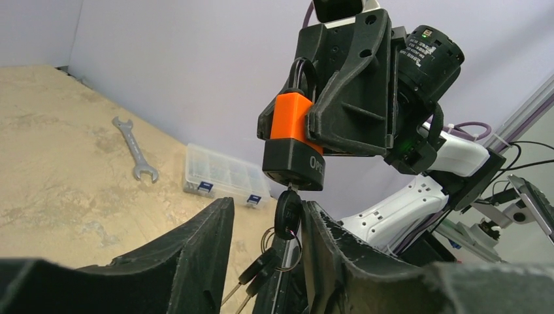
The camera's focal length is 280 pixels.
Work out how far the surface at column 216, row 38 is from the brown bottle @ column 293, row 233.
can't see any brown bottle

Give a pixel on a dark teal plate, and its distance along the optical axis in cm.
not found

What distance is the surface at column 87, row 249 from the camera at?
approx. 39.2cm

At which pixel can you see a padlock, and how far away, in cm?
column 291, row 140, 13.7cm

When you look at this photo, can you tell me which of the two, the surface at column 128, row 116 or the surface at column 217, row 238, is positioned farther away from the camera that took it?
the surface at column 128, row 116

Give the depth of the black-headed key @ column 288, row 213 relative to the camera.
approx. 13.6cm

